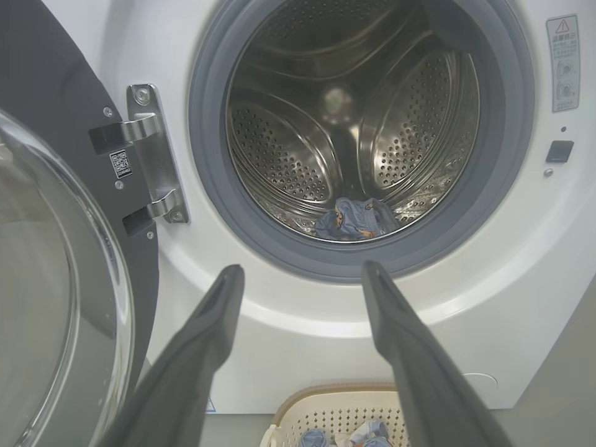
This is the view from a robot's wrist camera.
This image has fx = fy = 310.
### Order point column 27, row 55 and point column 516, row 320 by distance to the camera: which is closest?
point column 27, row 55

### What's the camera depth reading for point column 288, row 310? I need it in mm.
393 mm

### For this image, determine the depth of point column 20, row 113. I need it in mm.
166 mm

### Point column 516, row 320 and point column 27, row 55: distance? I need it in mm.
522 mm

### Point column 526, row 58 — depth? I need it in mm.
236 mm

